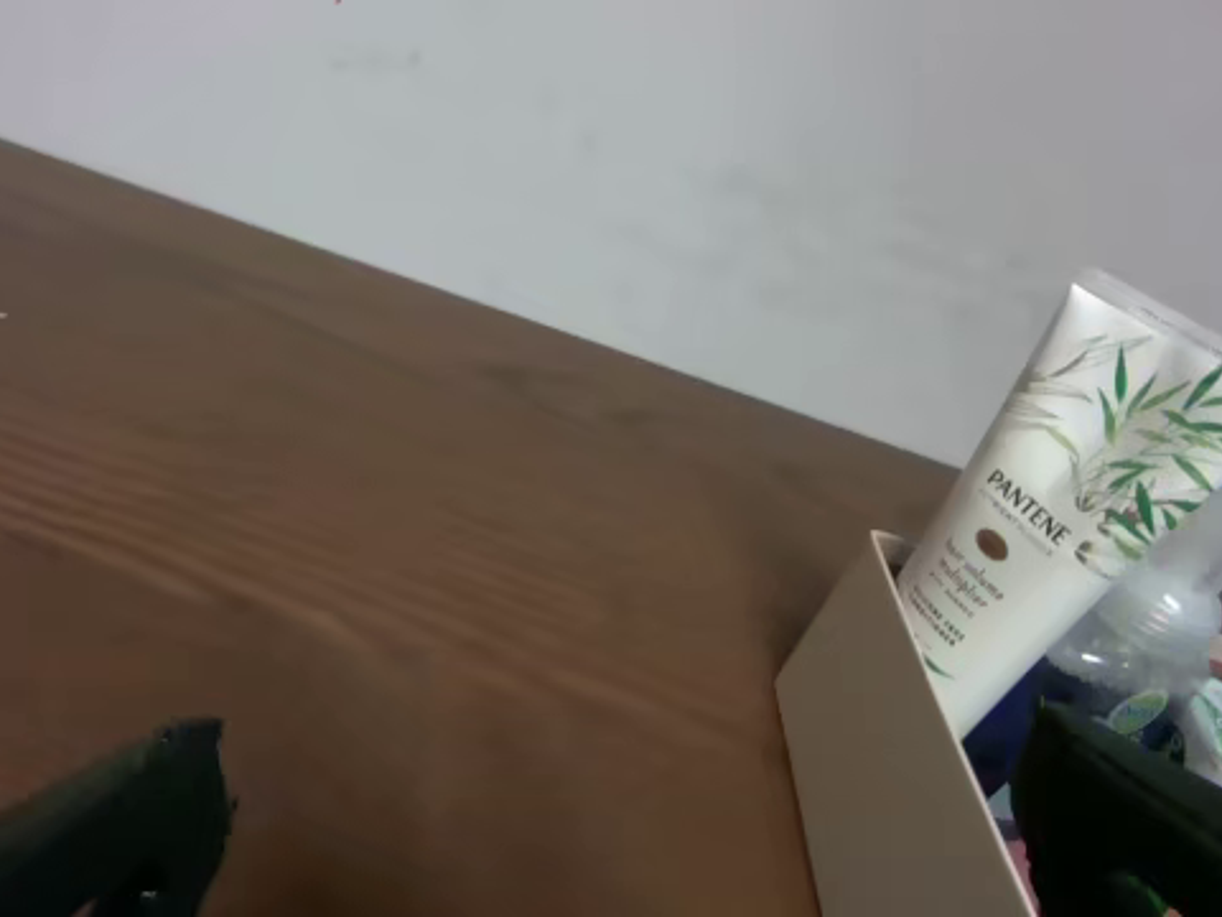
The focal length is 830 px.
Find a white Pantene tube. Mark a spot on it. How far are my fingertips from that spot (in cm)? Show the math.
Where the fingertips would meet: at (597, 753), depth ≈ 9.5 cm
White Pantene tube: at (1144, 408), depth ≈ 24.0 cm
Forward = object depth - fingertip depth = 24.0 - 9.5 = 14.5 cm
Right of the fingertips ≈ 15.9 cm
Down from the fingertips ≈ -4.9 cm
Straight-line distance = √(forward² + right² + down²) = √(14.5² + 15.9² + (-4.9)²) = 22.1 cm
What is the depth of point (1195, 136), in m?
0.518
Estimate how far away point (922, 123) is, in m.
0.525
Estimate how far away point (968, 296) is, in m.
0.583
